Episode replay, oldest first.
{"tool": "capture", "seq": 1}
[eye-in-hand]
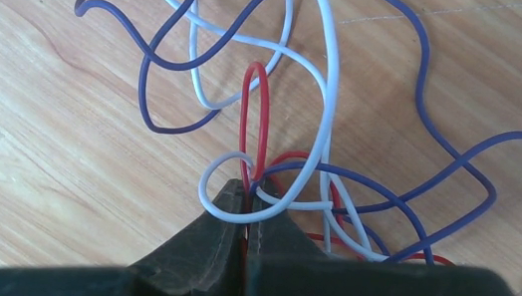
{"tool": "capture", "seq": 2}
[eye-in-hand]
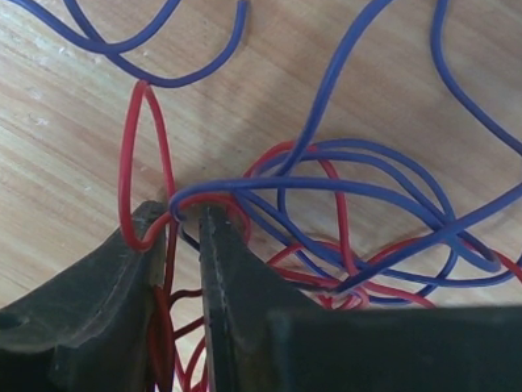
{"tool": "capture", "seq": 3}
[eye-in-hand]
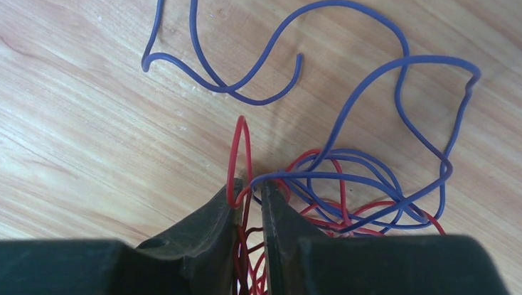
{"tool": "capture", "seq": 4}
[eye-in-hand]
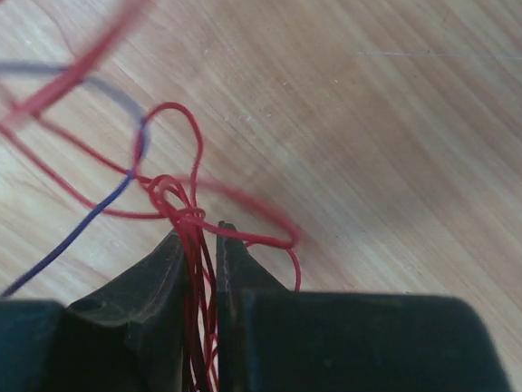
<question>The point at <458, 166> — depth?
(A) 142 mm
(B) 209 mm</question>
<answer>A</answer>
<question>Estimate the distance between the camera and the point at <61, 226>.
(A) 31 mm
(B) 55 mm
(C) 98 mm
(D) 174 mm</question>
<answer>D</answer>
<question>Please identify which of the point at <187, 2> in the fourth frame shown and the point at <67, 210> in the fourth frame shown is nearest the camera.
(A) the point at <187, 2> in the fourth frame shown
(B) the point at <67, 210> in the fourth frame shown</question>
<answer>A</answer>
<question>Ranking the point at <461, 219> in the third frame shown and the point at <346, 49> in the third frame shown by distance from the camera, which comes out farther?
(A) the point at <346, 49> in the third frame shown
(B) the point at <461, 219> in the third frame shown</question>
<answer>B</answer>
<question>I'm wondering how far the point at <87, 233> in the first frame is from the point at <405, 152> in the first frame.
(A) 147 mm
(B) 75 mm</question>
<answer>A</answer>
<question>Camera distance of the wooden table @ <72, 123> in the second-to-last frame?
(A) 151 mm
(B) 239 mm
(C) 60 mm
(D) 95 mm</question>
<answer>A</answer>
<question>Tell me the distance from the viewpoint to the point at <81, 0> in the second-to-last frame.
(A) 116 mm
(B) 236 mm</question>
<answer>A</answer>
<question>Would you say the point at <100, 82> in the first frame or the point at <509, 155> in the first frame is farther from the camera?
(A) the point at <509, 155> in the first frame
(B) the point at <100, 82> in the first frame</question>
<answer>B</answer>
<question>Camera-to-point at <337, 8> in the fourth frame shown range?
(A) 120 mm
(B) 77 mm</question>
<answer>A</answer>
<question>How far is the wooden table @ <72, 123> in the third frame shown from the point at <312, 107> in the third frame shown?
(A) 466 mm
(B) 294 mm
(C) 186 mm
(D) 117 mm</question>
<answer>D</answer>
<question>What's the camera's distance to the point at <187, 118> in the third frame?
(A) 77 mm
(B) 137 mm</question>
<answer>B</answer>
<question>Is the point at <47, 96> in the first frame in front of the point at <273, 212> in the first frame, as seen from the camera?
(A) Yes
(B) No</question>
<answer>B</answer>
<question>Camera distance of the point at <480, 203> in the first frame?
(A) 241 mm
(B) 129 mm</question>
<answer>B</answer>
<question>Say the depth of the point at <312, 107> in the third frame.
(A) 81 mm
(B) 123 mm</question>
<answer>B</answer>
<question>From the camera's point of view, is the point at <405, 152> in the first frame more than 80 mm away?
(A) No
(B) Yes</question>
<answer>B</answer>
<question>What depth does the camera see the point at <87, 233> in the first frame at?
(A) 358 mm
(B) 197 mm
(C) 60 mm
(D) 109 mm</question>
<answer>B</answer>
